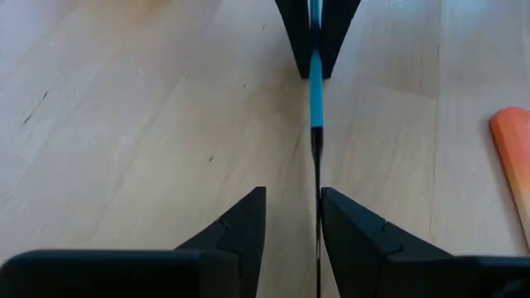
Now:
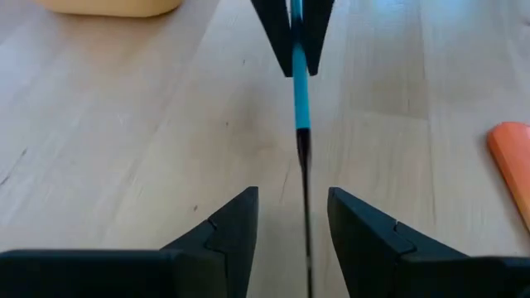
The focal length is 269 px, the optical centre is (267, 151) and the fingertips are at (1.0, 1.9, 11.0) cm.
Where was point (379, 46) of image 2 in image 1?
[398, 25]
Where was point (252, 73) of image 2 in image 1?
[271, 39]
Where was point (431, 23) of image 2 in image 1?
[451, 7]
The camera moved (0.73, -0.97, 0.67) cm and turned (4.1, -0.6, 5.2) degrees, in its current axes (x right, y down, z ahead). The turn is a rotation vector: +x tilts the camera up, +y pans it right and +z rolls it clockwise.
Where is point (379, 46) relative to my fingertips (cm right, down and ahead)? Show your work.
In image 1: (398, 25)
Lens distortion: small, but the shift is too small to rely on once the turn is undone
Depth by eye ≈ 16.8 cm
Right of the camera = (x − centre x) × depth / focal length = (379 − 267) × 16.8 / 269 = 7.0 cm
Down from the camera = (y − centre y) × depth / focal length = (46 − 151) × 16.8 / 269 = -6.6 cm
Offset = (right, down, depth) − fingertips = (7.0, -6.6, 16.8) − (1.0, 1.9, 11.0) = (6.0, -8.5, 5.8) cm
Between the fingers? no
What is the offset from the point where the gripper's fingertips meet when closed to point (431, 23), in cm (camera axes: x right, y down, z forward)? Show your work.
In image 1: (451, 7)
Lens distortion: small
With the camera's turn undone = (451, 7) rotated by (-4.1, 0.6, -5.2) degrees = (436, 15)
Disparity in y = 15 − 23 = -8 px, too small to triangulate
Depth by eye ≈ 17.5 cm
Right of the camera ≈ 10.8 cm
Down from the camera ≈ -8.5 cm
Offset = (right, down, depth) − fingertips = (10.8, -8.5, 17.5) − (1.0, 1.9, 11.0) = (9.8, -10.4, 6.5) cm
Between the fingers? no
